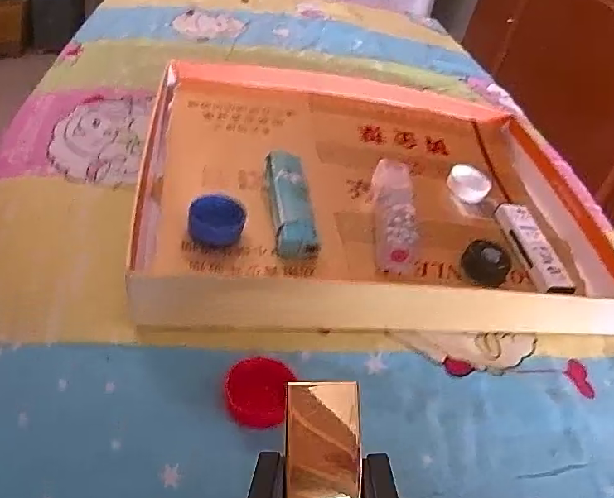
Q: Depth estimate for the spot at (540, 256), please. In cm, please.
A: Approx. 30.4 centimeters.
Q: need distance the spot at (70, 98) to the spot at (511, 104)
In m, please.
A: Approx. 0.461 meters.
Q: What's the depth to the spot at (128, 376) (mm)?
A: Approx. 200 millimeters.
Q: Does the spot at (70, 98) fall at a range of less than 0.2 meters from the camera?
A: No.
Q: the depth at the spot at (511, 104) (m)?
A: Approx. 0.549 meters.
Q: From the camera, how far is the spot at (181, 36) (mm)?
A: Approx. 495 millimeters.
